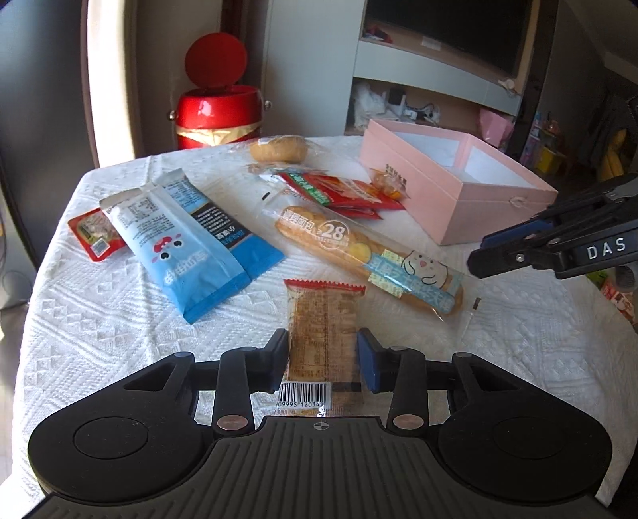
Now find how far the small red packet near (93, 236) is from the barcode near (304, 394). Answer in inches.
8.9 inches

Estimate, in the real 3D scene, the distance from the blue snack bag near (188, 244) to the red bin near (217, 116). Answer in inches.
23.7 inches

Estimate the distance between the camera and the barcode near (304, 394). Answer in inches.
5.1 inches

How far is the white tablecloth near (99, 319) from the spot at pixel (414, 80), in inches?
70.0 inches

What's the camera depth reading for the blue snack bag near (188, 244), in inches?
7.9 inches

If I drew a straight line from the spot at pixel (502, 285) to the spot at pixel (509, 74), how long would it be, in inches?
102.4 inches

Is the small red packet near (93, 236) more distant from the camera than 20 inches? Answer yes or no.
no

